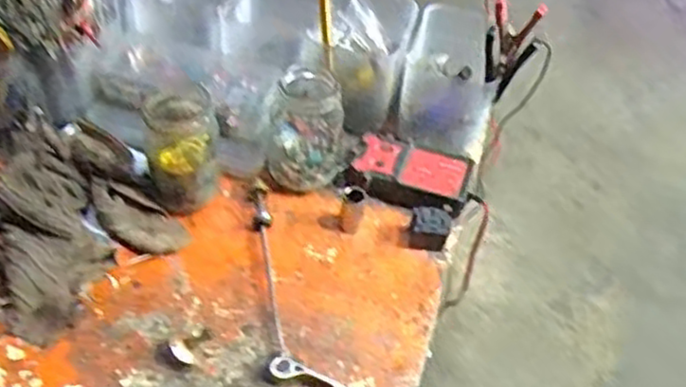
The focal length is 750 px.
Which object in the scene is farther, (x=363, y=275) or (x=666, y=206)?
(x=666, y=206)

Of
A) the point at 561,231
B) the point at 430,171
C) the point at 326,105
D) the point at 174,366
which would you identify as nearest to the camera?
the point at 174,366

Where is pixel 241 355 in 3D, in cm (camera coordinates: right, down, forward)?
(-7.7, 12.3, 56.4)

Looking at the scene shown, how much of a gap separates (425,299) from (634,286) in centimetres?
72.7

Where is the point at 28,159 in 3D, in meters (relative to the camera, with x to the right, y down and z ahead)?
(-0.263, -0.028, 0.620)

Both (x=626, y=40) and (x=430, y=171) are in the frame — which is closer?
(x=430, y=171)

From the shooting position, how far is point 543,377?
110.0 centimetres

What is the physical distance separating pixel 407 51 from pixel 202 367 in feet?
1.12

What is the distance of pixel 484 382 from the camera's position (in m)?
1.10

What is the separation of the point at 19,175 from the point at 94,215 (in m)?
0.07

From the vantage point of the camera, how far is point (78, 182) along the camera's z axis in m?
0.63

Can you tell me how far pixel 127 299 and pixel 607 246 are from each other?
3.282ft

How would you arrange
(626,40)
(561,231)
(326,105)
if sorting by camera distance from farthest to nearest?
(626,40) → (561,231) → (326,105)

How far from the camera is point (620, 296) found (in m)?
1.20

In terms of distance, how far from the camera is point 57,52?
0.63m

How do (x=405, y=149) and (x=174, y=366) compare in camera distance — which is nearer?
(x=174, y=366)

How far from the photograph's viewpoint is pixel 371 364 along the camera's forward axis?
0.57 metres

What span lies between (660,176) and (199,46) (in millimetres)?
1080

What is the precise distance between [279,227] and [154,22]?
27.1 cm

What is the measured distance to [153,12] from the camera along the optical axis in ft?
2.45

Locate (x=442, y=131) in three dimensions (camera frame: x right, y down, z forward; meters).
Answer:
(0.092, -0.058, 0.702)

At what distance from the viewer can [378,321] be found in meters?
0.59

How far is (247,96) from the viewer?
2.280 feet
